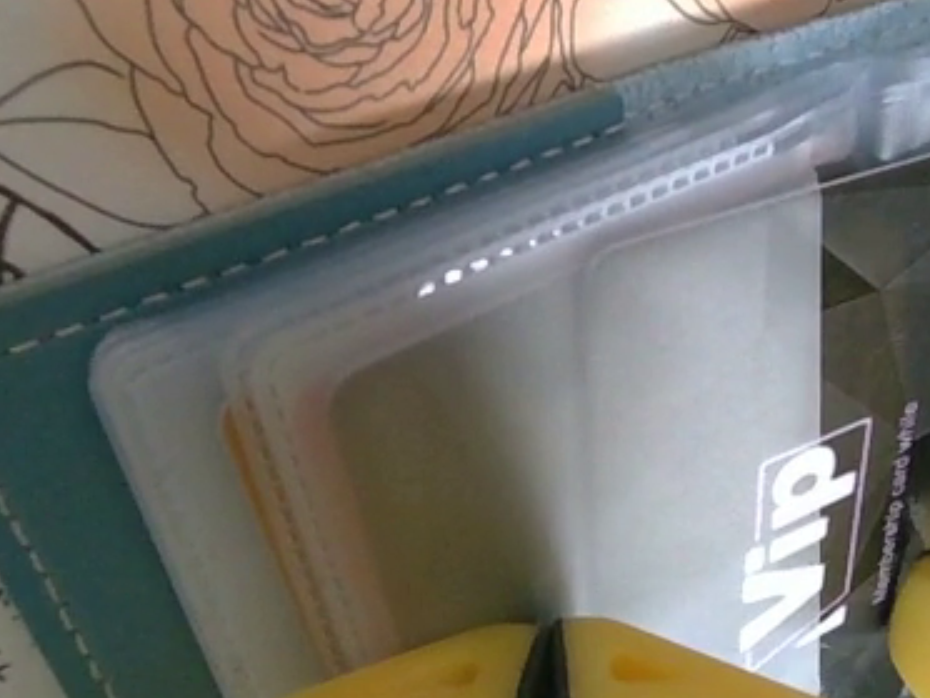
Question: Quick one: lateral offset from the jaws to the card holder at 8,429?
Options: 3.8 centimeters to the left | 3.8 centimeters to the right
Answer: 3.8 centimeters to the left

